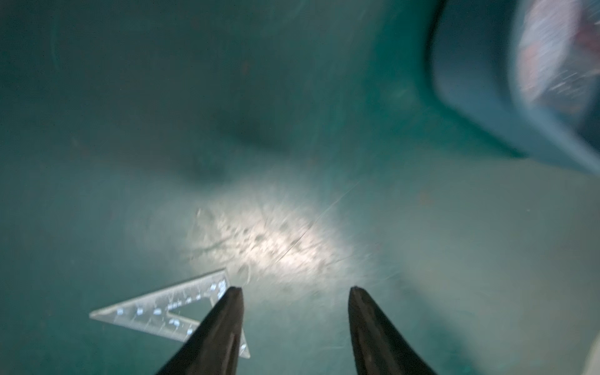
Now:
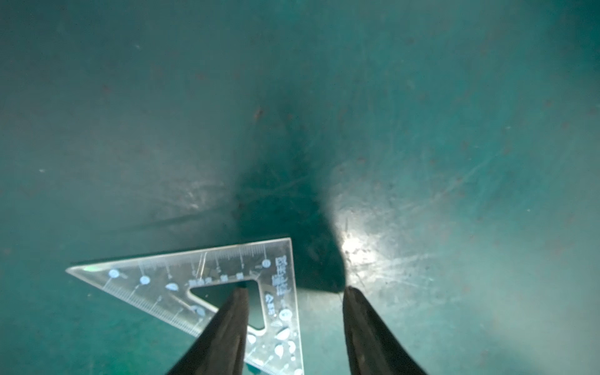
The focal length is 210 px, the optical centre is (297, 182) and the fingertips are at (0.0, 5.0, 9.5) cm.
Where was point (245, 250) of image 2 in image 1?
[199, 281]
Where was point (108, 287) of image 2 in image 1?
[116, 321]
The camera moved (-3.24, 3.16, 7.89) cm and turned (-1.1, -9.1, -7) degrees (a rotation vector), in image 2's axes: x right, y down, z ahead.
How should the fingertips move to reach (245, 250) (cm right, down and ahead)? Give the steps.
Same point in image 1: (199, 281)
Lens distortion: small, but non-square pixels can throw off triangulation
Depth by eye ≈ 8.9 cm
Right of the camera ≈ -2.2 cm
Down from the camera ≈ 2.7 cm
From the fingertips = (right, down, depth) − fingertips = (-2.2, 2.7, 8.9) − (0.0, 5.0, 9.5) = (-2.2, -2.3, -0.6) cm
Between the fingers? no
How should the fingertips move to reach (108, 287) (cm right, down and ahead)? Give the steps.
Same point in image 1: (116, 321)
Lens distortion: small
With the camera's turn undone = (116, 321) rotated by (1.1, 9.1, 7) degrees = (156, 282)
Disparity in x = 156 − 108 = 48 px
Pixels from centre = 156 − 297 = -141 px
Depth = (focal length × move right − pixels from centre × move ahead) ÷ disparity = (210 × (-3.24) − (-141) × 7.89) ÷ 48 = (-680.4 − (-1112.49)) ÷ 48 = 432.09 ÷ 48 = 9.0 cm
Right of the camera ≈ -8.1 cm
Down from the camera ≈ 4.2 cm
From the fingertips = (right, down, depth) − fingertips = (-8.1, 4.2, 9.0) − (0.0, 5.0, 9.5) = (-8.1, -0.8, -0.5) cm
Between the fingers? no
